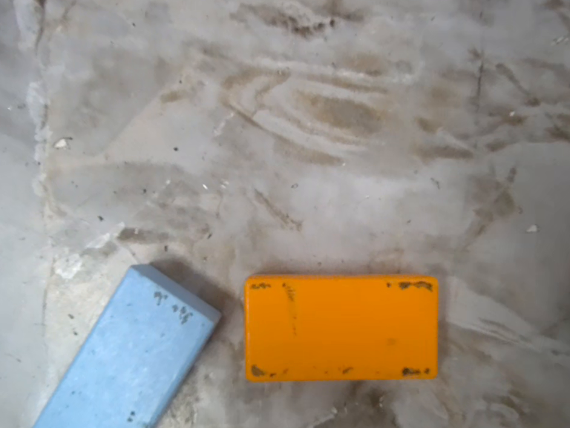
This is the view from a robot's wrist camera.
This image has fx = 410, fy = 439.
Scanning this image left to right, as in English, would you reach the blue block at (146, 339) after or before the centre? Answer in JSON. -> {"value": "before"}
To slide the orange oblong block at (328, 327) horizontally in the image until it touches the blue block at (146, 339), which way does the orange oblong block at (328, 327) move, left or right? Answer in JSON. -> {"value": "left"}
